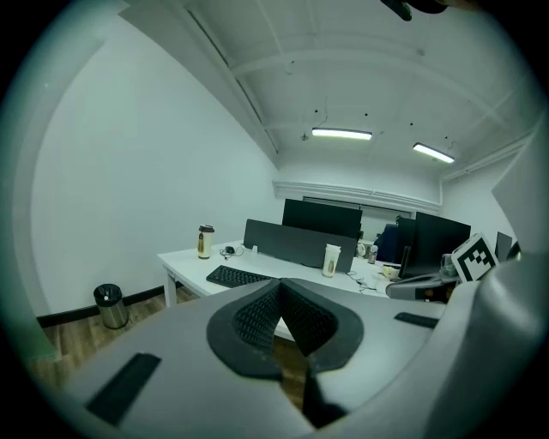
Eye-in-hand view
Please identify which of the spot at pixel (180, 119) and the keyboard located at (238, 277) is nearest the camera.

The keyboard located at (238, 277) is closer to the camera.

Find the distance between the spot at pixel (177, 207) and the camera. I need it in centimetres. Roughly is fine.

Its depth is about 116 cm.

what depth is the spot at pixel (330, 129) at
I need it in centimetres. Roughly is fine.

216 cm or so.

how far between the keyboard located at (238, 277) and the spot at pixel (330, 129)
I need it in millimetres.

2834 mm or so.

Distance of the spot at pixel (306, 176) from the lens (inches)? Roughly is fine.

Somewhere near 146 in.

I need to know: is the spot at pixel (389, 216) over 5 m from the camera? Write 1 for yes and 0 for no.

0

